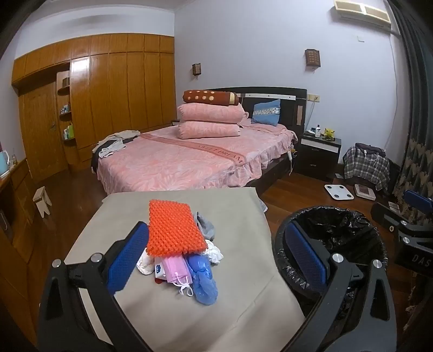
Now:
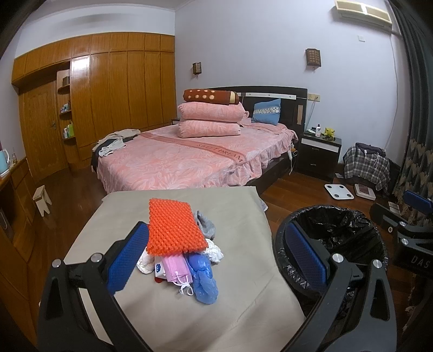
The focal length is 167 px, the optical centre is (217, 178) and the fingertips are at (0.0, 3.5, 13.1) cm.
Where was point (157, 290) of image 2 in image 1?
[157, 291]
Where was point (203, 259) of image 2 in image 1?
[203, 260]
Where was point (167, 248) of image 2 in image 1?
[166, 249]
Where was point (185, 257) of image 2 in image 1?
[185, 258]
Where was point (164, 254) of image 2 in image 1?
[164, 255]
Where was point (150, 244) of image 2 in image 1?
[150, 245]
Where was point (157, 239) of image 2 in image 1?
[157, 240]
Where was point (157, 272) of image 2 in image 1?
[157, 273]
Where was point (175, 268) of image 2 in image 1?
[175, 269]
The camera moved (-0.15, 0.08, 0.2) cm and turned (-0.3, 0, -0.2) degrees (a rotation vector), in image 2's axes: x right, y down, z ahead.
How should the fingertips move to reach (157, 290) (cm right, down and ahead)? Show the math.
Match in image 1: (157, 291)
Lens distortion: too large to triangulate
Estimated depth ≈ 26.1 cm
Right of the camera ≈ -12.1 cm
Down from the camera ≈ 22.4 cm
Offset = (right, down, depth) - fingertips = (-12.1, 22.4, 26.1) - (0.0, 3.5, 13.1) = (-12.1, 18.9, 13.0) cm
Is that point where the fingertips would close? no
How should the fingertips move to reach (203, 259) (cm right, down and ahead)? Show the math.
Match in image 1: (203, 260)
Lens distortion: small
With the camera's turn undone = (203, 260) rotated by (0.3, 0, 0.2) degrees = (203, 259)
Shift in x = 203 - 203 = 0 px, too small to triangulate
Estimated depth ≈ 26.9 cm
Right of the camera ≈ -2.5 cm
Down from the camera ≈ 14.4 cm
Offset = (right, down, depth) - fingertips = (-2.5, 14.4, 26.9) - (0.0, 3.5, 13.1) = (-2.5, 10.9, 13.8) cm
Is that point where the fingertips would close? no
